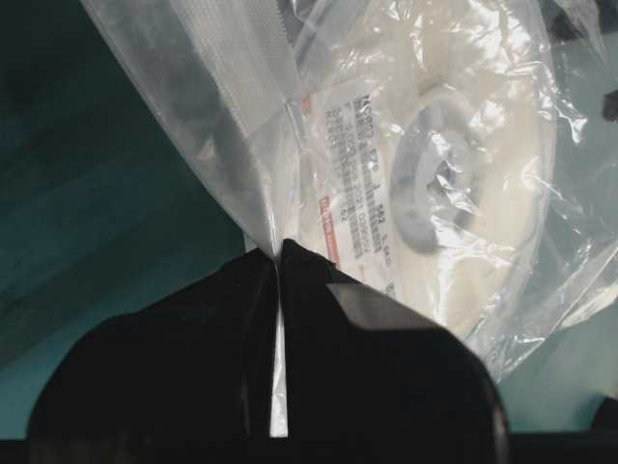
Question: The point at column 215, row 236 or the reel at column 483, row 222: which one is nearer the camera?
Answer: The point at column 215, row 236.

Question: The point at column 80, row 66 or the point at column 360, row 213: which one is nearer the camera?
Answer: The point at column 80, row 66.

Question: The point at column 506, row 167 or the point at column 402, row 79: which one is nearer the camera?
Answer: The point at column 402, row 79.

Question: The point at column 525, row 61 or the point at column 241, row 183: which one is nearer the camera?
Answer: The point at column 241, row 183.

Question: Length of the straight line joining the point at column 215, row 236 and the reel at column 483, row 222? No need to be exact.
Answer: 13 cm.

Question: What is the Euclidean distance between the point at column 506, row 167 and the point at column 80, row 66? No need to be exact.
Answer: 18 cm.

